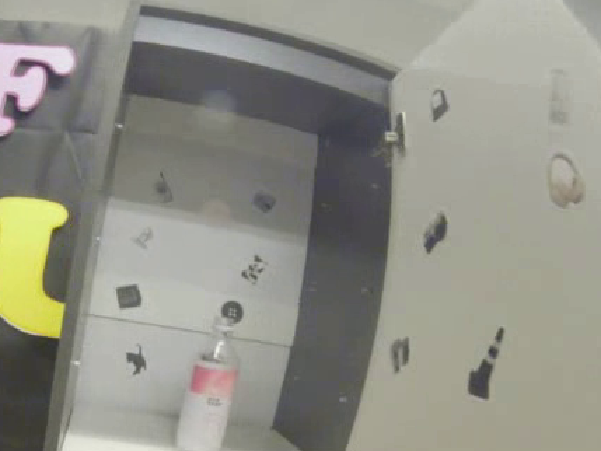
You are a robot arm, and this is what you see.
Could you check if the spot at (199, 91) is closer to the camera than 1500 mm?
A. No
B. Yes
B. Yes
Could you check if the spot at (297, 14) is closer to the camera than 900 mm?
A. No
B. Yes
A. No
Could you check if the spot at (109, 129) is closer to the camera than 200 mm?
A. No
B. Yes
A. No
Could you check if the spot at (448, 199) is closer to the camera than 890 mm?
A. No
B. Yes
B. Yes
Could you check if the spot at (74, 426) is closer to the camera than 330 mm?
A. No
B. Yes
A. No
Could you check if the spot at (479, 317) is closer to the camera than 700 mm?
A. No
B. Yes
B. Yes
